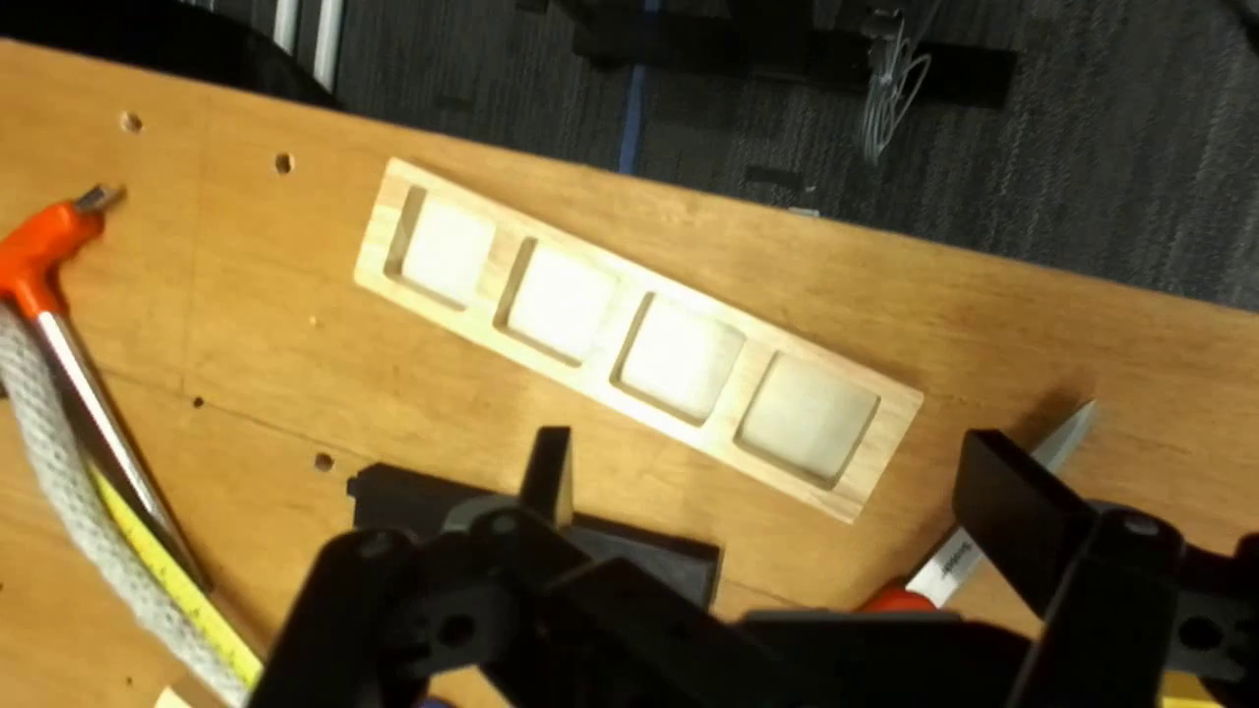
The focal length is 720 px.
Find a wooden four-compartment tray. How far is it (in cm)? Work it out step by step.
Pixel: (723, 432)
Endpoints: (370, 216), (889, 460)
Span in pixels = sqrt((889 - 370)^2 + (460 - 216)^2) = 573 px
Real span: about 22.2 cm
Distance from the camera = focal length * real span / span in pixels = 720 * 22.2 / 573 = 27.9 cm
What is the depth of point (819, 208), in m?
1.162
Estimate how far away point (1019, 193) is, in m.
1.097
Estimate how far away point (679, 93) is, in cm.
118.2
